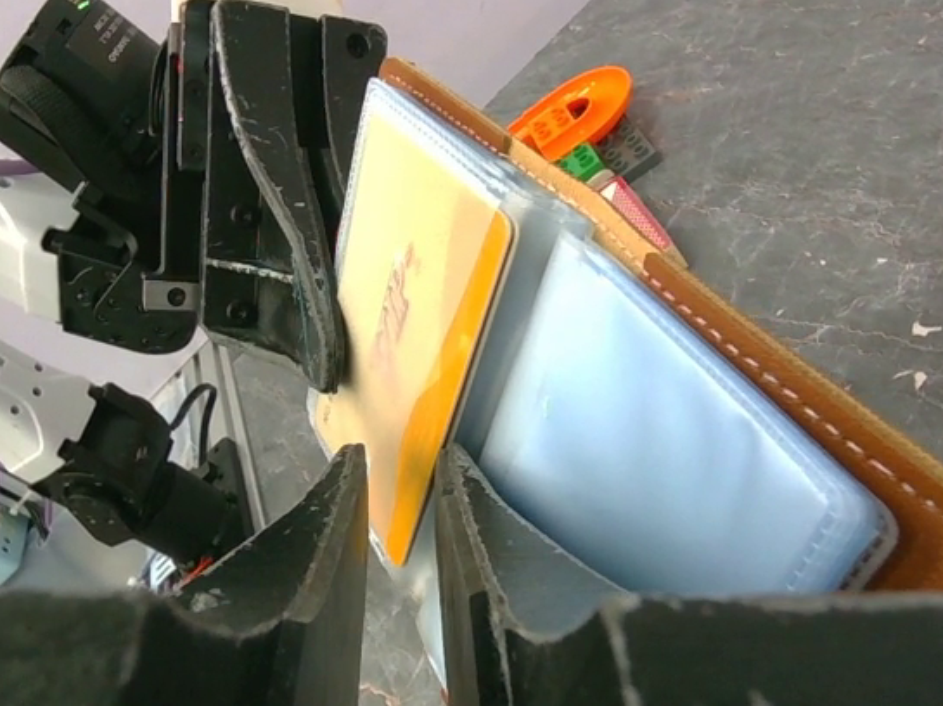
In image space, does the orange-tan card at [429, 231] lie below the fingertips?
no

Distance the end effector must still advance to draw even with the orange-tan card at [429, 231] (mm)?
27

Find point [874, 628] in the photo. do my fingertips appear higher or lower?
higher

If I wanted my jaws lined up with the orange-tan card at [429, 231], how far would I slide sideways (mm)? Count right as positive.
+6

